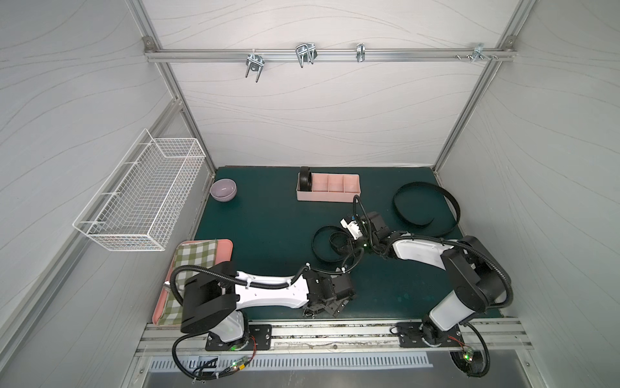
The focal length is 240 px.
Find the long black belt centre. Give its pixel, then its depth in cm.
(305, 178), 102.9 cm
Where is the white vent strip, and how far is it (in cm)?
(167, 364), 70.4 cm
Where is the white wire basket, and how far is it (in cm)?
(141, 202), 70.1 cm
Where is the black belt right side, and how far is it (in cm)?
(455, 203), 107.8 cm
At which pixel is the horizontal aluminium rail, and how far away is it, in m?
(150, 54), 0.778 m
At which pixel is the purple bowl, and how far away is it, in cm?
(223, 190), 109.9 cm
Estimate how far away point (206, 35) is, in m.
0.80
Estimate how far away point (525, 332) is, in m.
0.77
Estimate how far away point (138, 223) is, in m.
0.66
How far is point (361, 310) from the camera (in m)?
0.81
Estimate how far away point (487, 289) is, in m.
0.46
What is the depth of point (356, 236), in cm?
83.2
